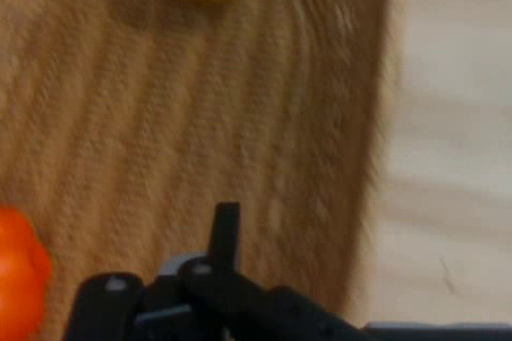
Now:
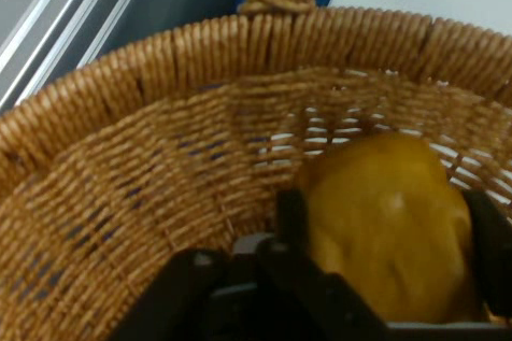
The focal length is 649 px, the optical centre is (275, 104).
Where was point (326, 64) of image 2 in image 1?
out of view
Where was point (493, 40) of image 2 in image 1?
out of view
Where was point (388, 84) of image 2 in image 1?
out of view
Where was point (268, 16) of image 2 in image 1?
out of view
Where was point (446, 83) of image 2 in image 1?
out of view
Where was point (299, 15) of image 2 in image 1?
out of view
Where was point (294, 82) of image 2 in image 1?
out of view
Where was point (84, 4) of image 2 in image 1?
out of view
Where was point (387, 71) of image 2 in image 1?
out of view
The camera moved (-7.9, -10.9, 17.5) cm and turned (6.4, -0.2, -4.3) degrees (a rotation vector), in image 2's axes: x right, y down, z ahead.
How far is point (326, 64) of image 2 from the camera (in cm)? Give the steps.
Same point in image 1: out of view, so can't triangulate
Depth ≈ 20.3 cm
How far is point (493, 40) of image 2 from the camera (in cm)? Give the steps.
Same point in image 1: out of view, so can't triangulate
Depth ≈ 18.4 cm
